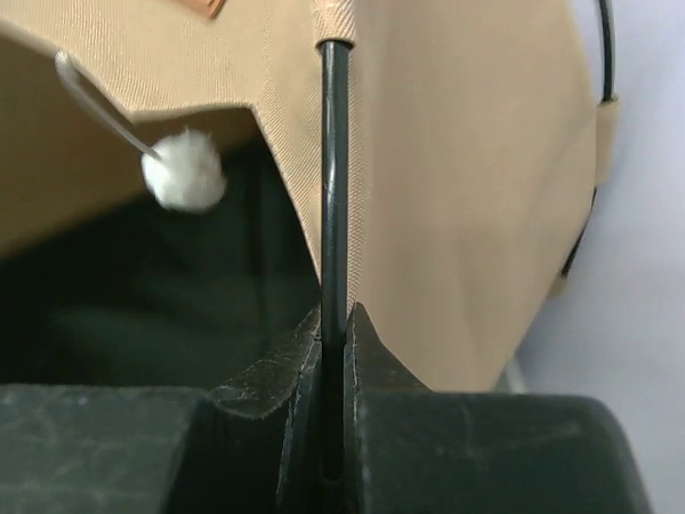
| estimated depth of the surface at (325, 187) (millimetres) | 113 |
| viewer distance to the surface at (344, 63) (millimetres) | 110 |
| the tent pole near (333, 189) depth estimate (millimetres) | 112 |
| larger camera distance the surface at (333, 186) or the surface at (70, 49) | surface at (70, 49) |
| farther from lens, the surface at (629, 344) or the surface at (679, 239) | surface at (629, 344) |
